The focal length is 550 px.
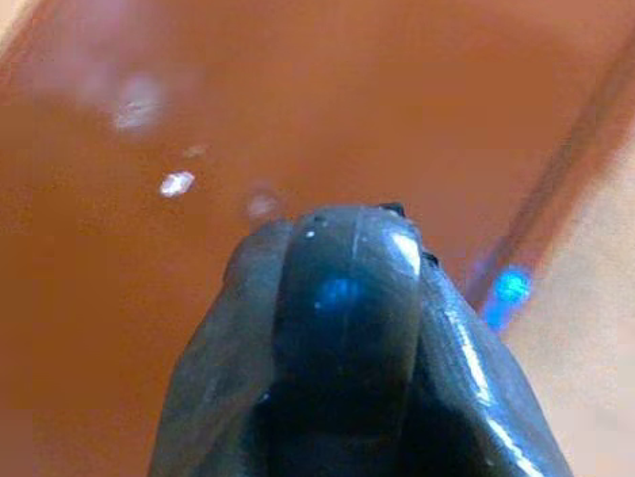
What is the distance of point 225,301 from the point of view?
7.4 cm

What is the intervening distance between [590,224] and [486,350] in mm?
646

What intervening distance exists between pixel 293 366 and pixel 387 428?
0.041 ft

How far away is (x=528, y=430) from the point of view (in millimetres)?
60

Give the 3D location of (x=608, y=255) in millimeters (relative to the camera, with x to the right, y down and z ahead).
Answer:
(325, 18, 628)

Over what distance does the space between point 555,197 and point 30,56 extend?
2.621 ft

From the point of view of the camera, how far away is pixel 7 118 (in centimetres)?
84.0

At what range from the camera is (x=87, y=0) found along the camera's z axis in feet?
2.729

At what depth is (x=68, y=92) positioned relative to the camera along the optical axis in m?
0.826

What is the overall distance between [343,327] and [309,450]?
0.048ft

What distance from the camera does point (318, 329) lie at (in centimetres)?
5.9

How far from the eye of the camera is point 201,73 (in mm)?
794

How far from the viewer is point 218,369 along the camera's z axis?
6.6 centimetres

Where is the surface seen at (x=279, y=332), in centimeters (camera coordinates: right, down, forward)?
(-0.4, 1.0, 6.1)

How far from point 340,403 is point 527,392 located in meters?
0.024

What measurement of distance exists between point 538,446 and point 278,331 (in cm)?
3.0

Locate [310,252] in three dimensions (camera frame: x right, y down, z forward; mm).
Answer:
(-1, 1, 63)

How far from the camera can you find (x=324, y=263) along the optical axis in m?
0.061
